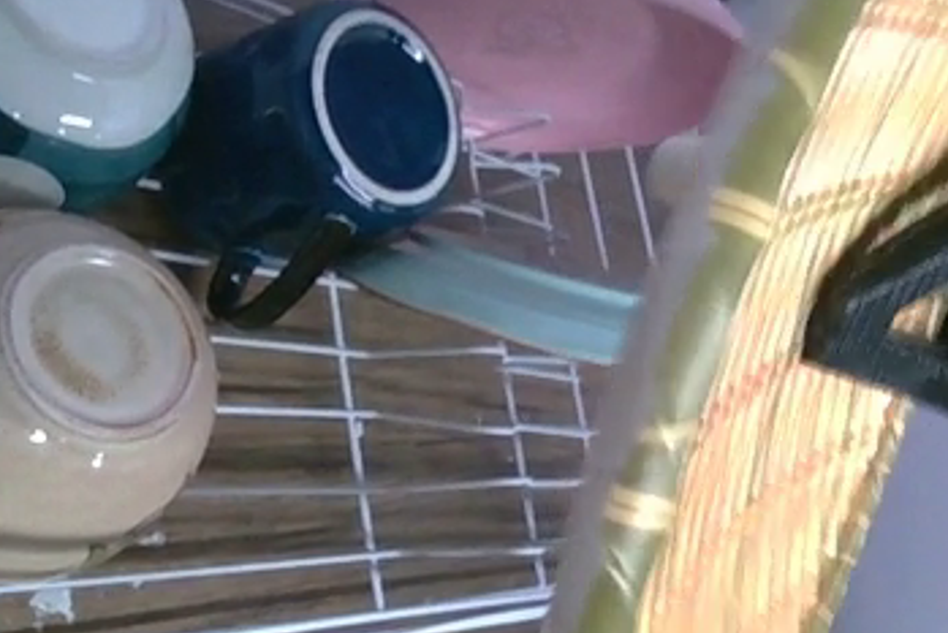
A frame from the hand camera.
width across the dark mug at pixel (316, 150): 3.2 inches
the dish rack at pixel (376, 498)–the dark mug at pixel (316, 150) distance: 6.8 inches
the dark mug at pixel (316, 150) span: 4.6 inches
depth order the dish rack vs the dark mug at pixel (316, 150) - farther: The dish rack
